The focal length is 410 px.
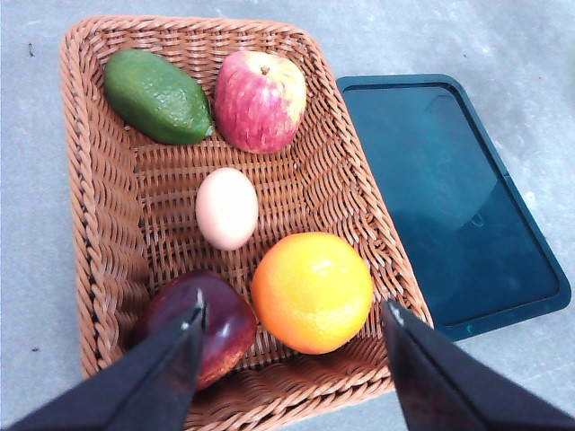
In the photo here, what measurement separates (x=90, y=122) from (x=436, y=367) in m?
0.262

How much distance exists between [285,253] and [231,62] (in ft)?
0.483

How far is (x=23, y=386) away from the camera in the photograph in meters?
0.243

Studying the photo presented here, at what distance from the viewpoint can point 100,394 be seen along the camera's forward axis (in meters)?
0.077

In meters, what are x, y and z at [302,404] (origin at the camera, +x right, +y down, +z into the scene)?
(0.002, 0.101, 0.217)

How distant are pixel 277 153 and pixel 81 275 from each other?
0.187 m

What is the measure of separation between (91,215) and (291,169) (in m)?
0.166

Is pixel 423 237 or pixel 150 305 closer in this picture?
pixel 150 305

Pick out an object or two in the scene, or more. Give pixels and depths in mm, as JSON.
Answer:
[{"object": "egg", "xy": [226, 207], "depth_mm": 271}, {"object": "dark red fruit", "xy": [228, 324], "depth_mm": 221}, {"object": "basket", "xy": [108, 215], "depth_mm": 251}, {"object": "apple", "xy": [259, 101], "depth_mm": 288}, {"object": "green fruit", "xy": [158, 96], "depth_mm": 286}]

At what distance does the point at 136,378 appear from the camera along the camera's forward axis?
8.3 centimetres

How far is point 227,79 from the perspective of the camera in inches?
11.51

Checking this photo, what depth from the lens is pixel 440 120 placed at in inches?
17.30

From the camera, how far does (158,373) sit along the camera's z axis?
0.088 meters

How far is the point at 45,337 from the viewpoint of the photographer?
0.258 metres

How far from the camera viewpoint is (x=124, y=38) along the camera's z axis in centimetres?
31.0

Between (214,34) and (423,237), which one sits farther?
(423,237)

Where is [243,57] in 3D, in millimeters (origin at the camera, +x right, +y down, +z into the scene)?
(-41, -116, 301)

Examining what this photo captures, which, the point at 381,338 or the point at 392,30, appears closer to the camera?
the point at 381,338
